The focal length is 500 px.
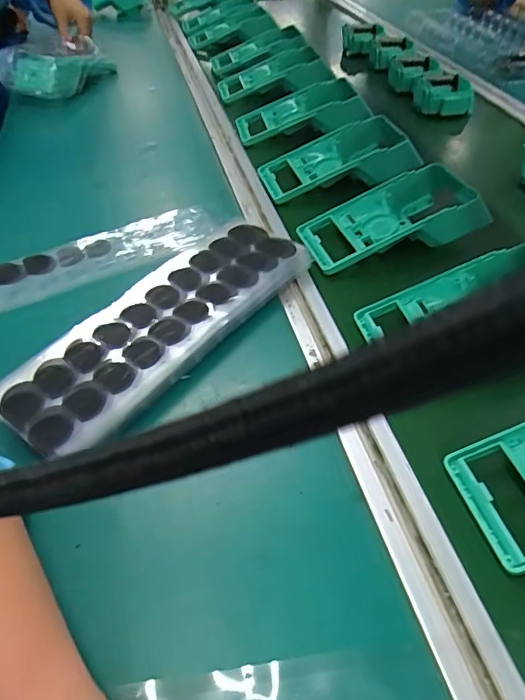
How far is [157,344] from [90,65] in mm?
743

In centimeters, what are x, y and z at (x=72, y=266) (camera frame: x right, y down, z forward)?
(-19.3, -8.5, 50.0)

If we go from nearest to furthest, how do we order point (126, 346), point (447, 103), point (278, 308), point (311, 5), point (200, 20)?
point (126, 346)
point (278, 308)
point (447, 103)
point (200, 20)
point (311, 5)

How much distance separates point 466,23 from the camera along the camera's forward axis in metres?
1.014

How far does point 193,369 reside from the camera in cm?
39.7

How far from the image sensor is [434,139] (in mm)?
742

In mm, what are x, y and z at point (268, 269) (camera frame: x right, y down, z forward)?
(5, -74, 451)

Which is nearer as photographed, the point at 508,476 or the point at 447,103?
the point at 508,476

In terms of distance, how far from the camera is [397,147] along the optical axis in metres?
0.561

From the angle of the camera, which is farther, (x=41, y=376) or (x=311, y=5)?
(x=311, y=5)

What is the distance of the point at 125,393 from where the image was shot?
356 millimetres

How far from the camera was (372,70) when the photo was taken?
878 mm

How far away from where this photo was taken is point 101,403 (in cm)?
35.1

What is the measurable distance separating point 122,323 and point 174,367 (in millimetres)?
69

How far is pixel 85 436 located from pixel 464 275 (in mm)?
333

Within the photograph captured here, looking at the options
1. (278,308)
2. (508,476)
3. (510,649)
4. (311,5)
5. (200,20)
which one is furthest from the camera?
(311,5)

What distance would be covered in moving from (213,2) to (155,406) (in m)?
1.073

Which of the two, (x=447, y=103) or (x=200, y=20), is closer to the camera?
(x=447, y=103)

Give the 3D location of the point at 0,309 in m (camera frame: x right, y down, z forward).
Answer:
(-0.246, -0.038, 0.465)

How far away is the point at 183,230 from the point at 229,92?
390 mm

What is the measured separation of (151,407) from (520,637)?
270mm

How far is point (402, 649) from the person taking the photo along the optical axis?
261 mm

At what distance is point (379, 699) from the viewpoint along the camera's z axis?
0.809 ft
